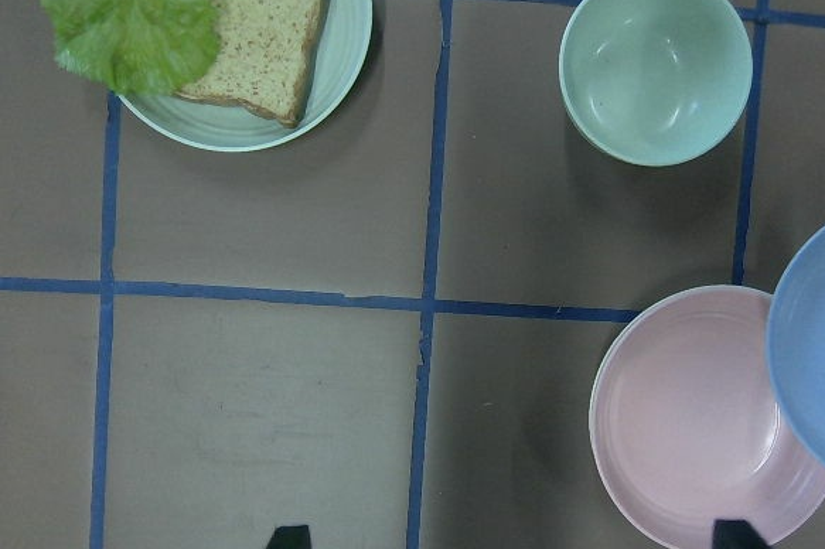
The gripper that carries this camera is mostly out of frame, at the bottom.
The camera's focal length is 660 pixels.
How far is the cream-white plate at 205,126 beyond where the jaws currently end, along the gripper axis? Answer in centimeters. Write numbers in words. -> Thirty-four centimetres
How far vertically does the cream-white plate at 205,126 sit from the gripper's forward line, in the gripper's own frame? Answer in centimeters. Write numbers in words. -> Up: fifteen centimetres
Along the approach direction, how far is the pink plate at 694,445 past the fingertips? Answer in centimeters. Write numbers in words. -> Thirty-five centimetres
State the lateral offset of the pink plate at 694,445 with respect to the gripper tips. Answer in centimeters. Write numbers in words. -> Right: seventeen centimetres
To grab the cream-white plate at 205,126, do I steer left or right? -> Left
